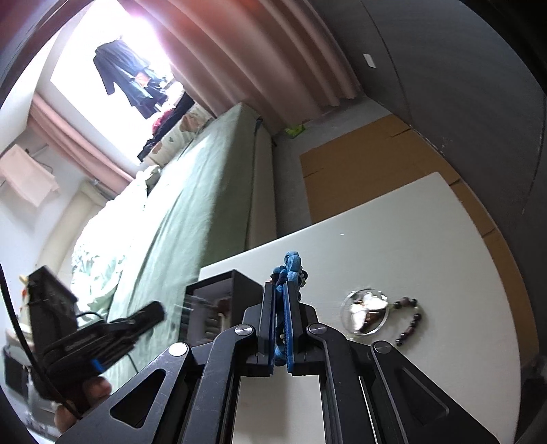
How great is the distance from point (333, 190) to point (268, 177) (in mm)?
329

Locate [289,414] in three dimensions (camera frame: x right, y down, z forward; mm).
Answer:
(14, 192, 165)

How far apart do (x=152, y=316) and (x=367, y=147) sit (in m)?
1.122

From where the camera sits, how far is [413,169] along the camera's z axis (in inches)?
28.58

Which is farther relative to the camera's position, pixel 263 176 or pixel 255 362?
pixel 263 176

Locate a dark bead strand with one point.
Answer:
(417, 316)

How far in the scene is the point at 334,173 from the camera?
0.999 metres

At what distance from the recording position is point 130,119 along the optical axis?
1.548 metres

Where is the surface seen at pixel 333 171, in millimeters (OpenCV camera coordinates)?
(290, -324, 1010)

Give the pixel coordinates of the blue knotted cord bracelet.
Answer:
(290, 265)

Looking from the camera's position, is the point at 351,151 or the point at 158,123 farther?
the point at 158,123

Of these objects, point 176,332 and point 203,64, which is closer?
point 176,332

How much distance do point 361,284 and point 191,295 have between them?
9.31 inches

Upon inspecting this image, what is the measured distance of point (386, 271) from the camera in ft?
0.658

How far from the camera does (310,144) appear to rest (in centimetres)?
127.1

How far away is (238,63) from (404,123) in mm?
1084

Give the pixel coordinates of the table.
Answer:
(427, 239)

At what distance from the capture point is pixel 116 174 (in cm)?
161.2

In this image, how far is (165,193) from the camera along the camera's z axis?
991 millimetres

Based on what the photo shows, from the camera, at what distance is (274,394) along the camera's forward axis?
18.8cm
